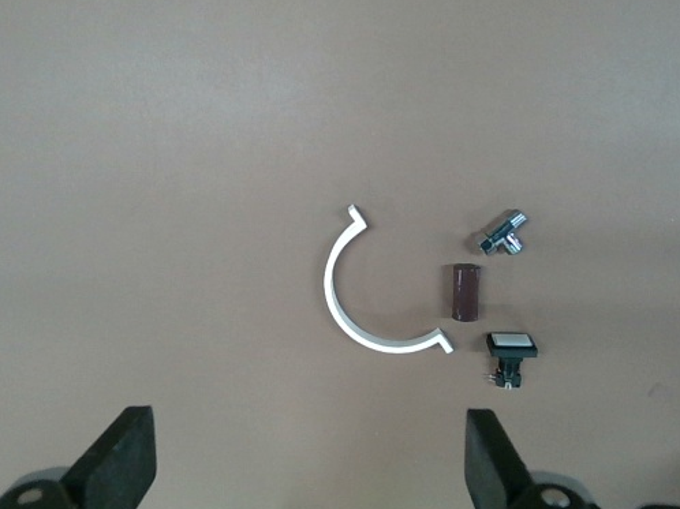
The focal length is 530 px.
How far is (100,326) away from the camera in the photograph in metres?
0.654

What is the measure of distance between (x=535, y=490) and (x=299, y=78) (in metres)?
0.533

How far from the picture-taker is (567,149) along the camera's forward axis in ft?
1.877

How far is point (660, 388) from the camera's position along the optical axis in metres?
0.617

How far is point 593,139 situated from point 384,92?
23.3 centimetres

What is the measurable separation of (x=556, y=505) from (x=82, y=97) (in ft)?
2.108

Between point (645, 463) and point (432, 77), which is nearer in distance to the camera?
point (432, 77)

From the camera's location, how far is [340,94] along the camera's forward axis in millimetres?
578

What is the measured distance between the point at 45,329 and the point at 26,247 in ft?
0.344

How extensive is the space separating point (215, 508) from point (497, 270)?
0.470 meters

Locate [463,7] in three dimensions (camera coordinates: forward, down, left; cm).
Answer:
(55.1, -26.3, -13.1)

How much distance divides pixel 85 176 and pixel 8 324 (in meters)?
0.217

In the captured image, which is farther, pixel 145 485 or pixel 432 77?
pixel 432 77

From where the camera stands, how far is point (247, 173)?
603 mm

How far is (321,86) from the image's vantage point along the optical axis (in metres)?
0.578

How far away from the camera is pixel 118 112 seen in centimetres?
60.0

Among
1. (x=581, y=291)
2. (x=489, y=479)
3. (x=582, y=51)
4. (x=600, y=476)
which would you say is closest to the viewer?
(x=489, y=479)

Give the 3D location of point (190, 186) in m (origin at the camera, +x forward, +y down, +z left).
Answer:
(0.611, -0.079, 0.173)

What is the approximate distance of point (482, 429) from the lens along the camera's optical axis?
0.449 ft

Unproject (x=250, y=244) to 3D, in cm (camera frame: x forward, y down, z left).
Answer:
(62.0, -1.2, 10.4)

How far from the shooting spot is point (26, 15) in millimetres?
586

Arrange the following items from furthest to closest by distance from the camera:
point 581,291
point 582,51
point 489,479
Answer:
point 581,291 > point 582,51 > point 489,479
